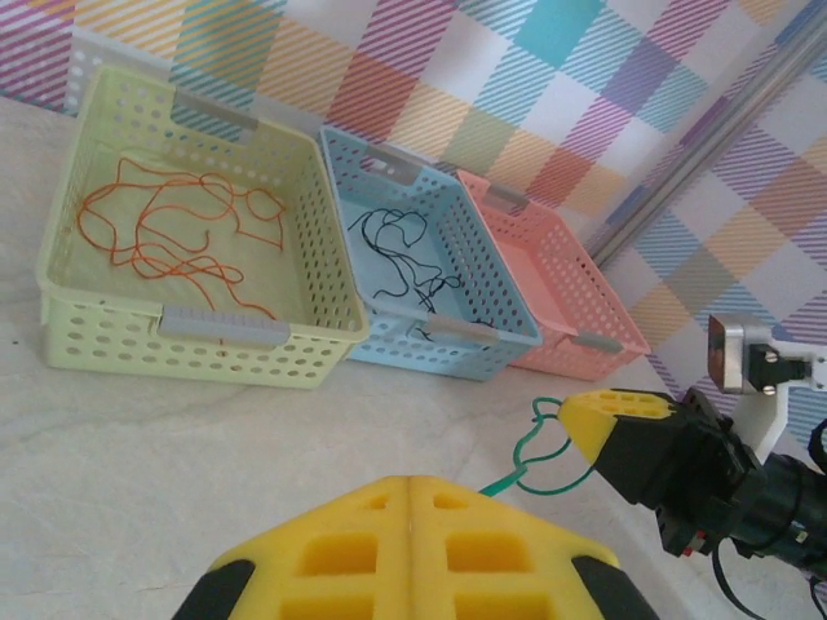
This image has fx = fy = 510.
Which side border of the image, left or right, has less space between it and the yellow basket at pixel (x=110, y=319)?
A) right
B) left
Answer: B
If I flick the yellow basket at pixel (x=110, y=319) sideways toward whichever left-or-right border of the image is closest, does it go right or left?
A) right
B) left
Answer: B
